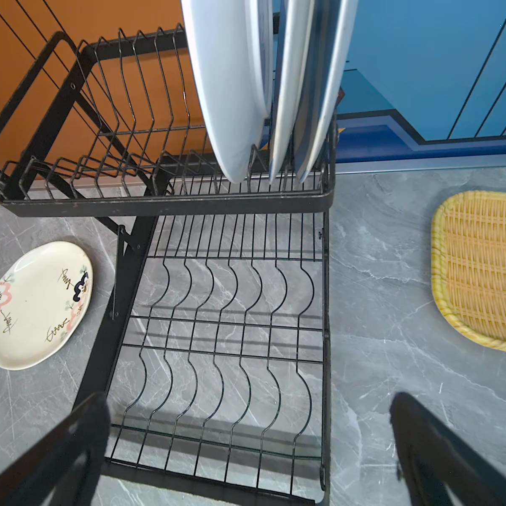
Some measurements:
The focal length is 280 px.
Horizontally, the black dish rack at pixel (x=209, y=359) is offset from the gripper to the left.
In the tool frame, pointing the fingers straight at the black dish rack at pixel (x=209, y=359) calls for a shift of 5.8 cm to the left and 21.6 cm down.
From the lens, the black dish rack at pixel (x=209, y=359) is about 39.2 cm away.
